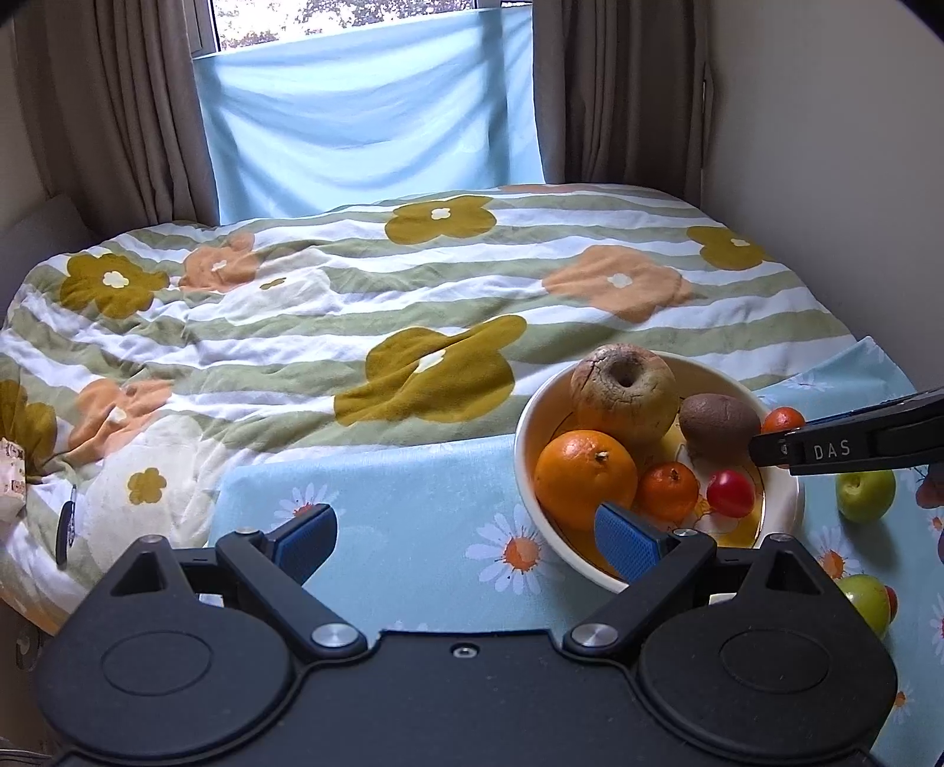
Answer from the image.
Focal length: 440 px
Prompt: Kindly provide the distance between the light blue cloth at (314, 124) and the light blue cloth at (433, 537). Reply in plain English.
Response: Straight-line distance, the light blue cloth at (314, 124) to the light blue cloth at (433, 537): 1410 mm.

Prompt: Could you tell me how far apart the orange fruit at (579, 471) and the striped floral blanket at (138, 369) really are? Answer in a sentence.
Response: The straight-line distance between the orange fruit at (579, 471) and the striped floral blanket at (138, 369) is 889 mm.

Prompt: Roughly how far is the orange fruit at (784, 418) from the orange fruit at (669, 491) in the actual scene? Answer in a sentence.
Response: The actual distance between the orange fruit at (784, 418) and the orange fruit at (669, 491) is close to 83 mm.

